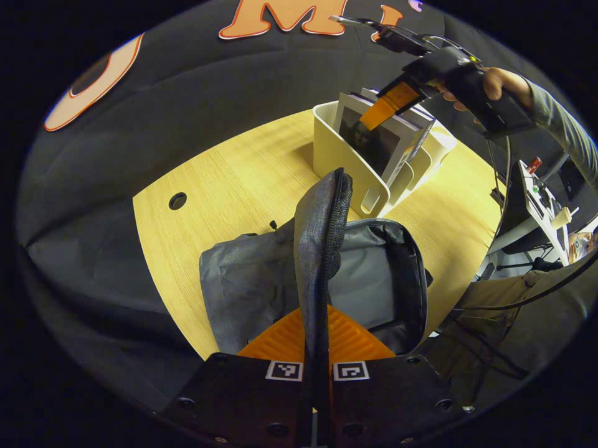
Can you measure the spot at (x=310, y=98) to the spot at (x=288, y=156) in mm?
about 306 mm
closer one? the spot at (x=212, y=274) / the spot at (x=288, y=156)
the spot at (x=212, y=274)
Estimate the camera's range to the spot at (x=351, y=214). Give it in mm.
about 423 mm
What depth would a depth sensor at the camera report for the spot at (x=331, y=106) in mm?
about 343 mm
Depth to the spot at (x=310, y=98), please. Give it in mm.
about 560 mm
From this vantage point, how far off is the spot at (x=183, y=169) in mm?
about 478 mm
From this vantage point, how far off is the spot at (x=285, y=331) in mm?
about 97 mm
Find the real distance, not the image one, between the spot at (x=212, y=274) and the spot at (x=285, y=331). Give it in mm.
about 270 mm
